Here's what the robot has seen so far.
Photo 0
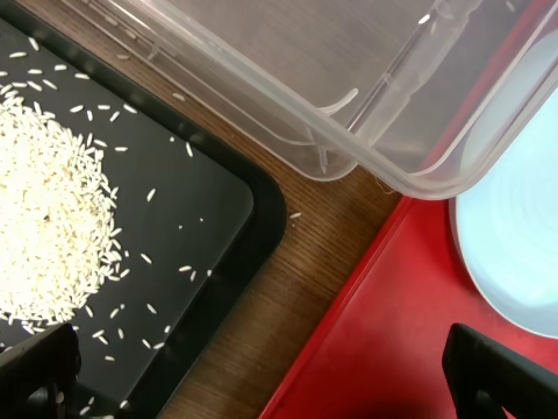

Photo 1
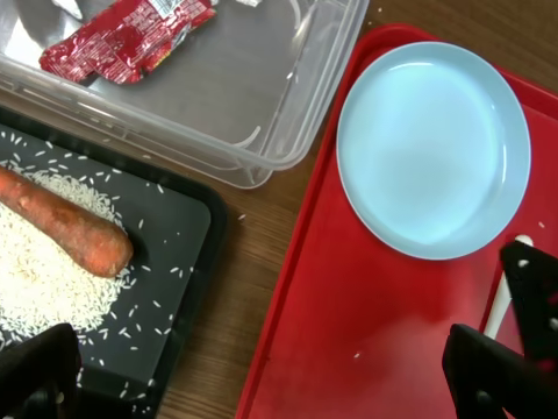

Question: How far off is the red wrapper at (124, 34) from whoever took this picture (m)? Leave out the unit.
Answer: 0.270

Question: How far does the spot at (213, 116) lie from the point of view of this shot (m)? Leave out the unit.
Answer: 0.297

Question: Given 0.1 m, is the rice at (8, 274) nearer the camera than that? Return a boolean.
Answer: false

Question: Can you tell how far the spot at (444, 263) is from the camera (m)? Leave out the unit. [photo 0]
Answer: 0.233

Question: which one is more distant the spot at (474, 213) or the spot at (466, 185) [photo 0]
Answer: spot at (474, 213)

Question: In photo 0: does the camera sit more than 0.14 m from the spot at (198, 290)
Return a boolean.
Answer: true

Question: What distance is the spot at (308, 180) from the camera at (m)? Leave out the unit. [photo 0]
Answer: 0.210

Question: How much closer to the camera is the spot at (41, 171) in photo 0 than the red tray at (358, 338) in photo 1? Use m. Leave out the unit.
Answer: 0.148

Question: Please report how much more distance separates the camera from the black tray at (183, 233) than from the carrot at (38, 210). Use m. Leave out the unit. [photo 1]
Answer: 0.050

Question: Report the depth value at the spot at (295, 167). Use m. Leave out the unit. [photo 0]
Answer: 0.206

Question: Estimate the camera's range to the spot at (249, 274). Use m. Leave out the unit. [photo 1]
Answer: 0.309

